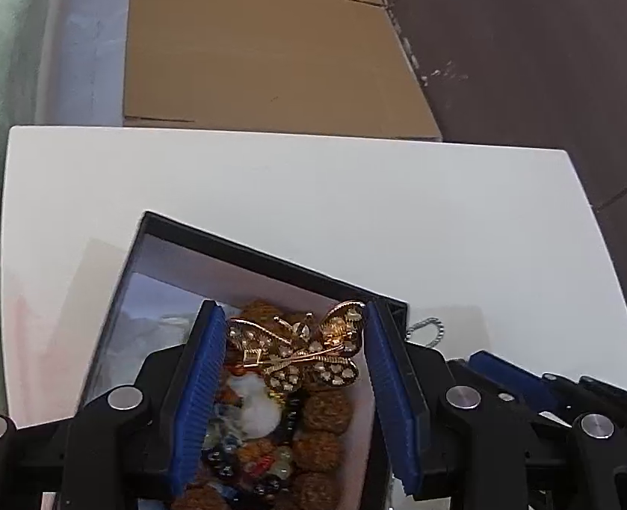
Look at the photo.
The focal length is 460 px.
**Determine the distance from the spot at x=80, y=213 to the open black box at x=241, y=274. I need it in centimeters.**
Close to 8.5 cm.

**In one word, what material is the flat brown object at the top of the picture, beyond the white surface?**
cardboard

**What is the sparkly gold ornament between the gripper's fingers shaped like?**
a butterfly

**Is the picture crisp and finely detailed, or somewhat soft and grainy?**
somewhat soft and grainy

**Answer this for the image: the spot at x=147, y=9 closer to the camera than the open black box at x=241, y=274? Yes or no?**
no

